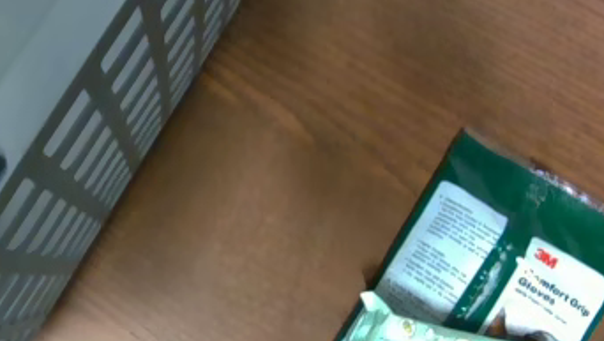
z offset the point at 188,283 from the point at 50,241: 5.7 inches
line length the point at 248,87 to the point at 50,241: 8.5 inches
the point at 338,6 z-depth: 17.6 inches
the point at 85,267 camera range: 14.9 inches
the point at 188,283 ↔ the point at 85,267 distance: 2.8 inches
range the point at 202,207 to the point at 509,188: 8.4 inches
the point at 202,207 distance from lens: 15.7 inches
depth at the point at 509,188: 16.5 inches
